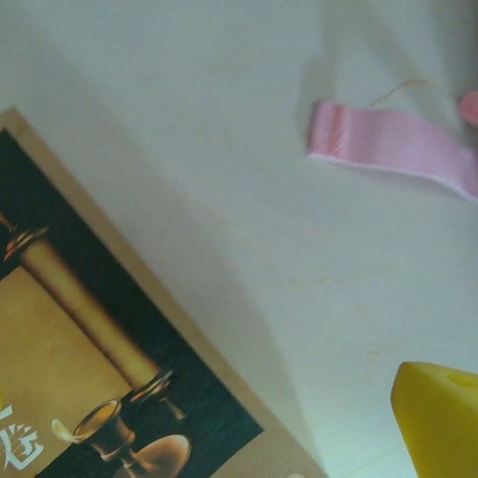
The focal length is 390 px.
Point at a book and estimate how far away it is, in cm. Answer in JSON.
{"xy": [19, 339], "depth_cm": 13.0}
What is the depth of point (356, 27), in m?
0.18
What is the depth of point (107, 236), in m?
0.14
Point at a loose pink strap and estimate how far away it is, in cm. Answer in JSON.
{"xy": [397, 149], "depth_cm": 18.0}
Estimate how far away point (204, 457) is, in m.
0.14
